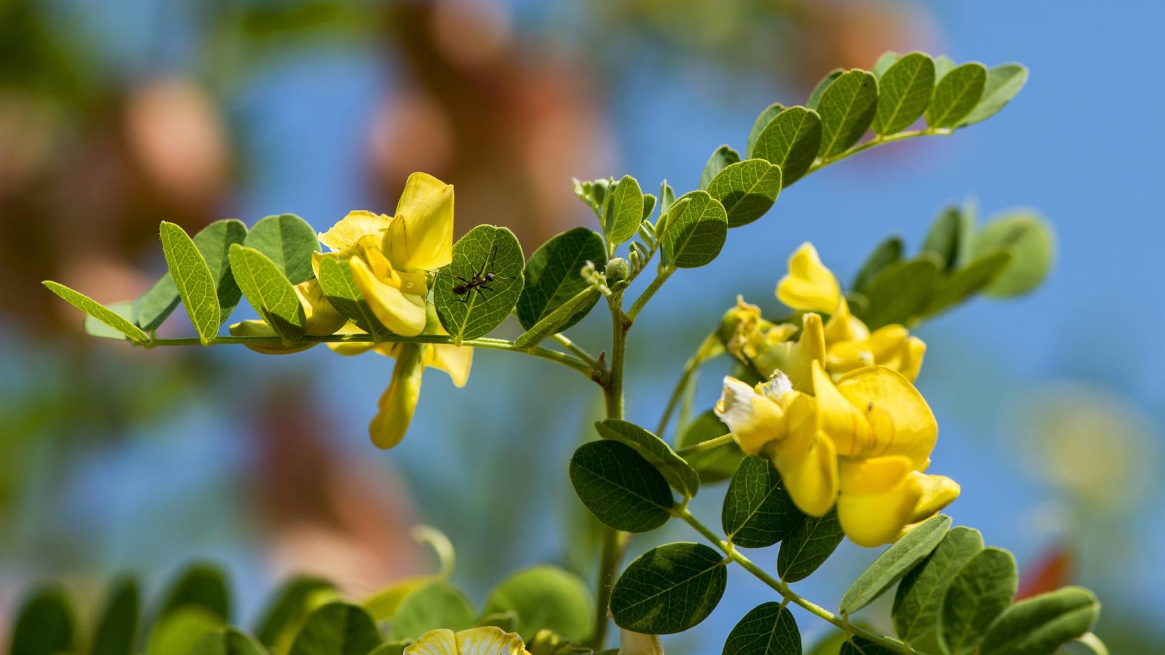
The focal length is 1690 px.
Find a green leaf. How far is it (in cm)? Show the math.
Pixel: (192, 280)
Endpoints: (169, 223), (213, 337)
Apparent span = sqrt((213 - 169)^2 + (337 - 223)^2) = 122 px
Real span ≈ 1.8 cm
Distance = focal length * real span / apparent span = 1690 * 1.8 / 122 = 24.9 cm
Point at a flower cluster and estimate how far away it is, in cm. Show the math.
Pixel: (837, 409)
Endpoints: (778, 285), (902, 533)
Apparent span = sqrt((902 - 778)^2 + (533 - 285)^2) = 277 px
Real span ≈ 3.6 cm
Distance = focal length * real span / apparent span = 1690 * 3.6 / 277 = 22.0 cm
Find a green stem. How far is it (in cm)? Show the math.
Pixel: (392, 338)
Endpoints: (144, 345), (591, 366)
Apparent span = sqrt((591 - 144)^2 + (366 - 345)^2) = 447 px
Real span ≈ 6.1 cm
Distance = focal length * real span / apparent span = 1690 * 6.1 / 447 = 23.1 cm
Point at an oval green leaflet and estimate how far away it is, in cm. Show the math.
Pixel: (669, 589)
Endpoints: (611, 614), (724, 563)
Apparent span = sqrt((724 - 611)^2 + (614 - 563)^2) = 124 px
Real span ≈ 1.7 cm
Distance = focal length * real span / apparent span = 1690 * 1.7 / 124 = 23.2 cm
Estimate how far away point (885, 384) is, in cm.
22.0
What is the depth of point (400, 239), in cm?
23.1
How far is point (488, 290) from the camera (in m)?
0.237
